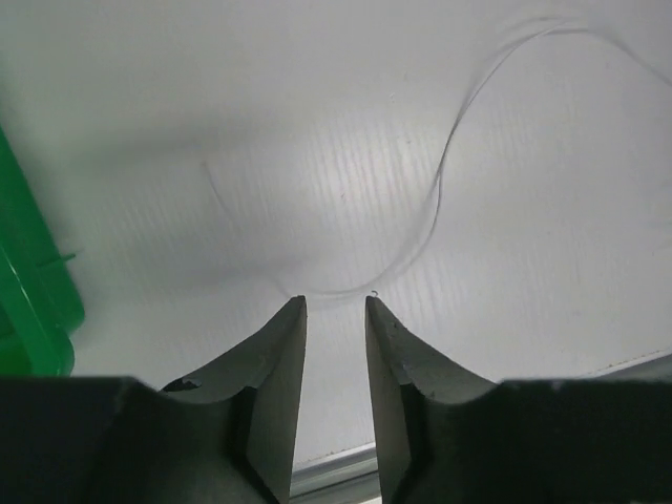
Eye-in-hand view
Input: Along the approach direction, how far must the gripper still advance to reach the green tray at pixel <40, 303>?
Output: 5 mm.
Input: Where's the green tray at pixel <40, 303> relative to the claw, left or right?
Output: Left.
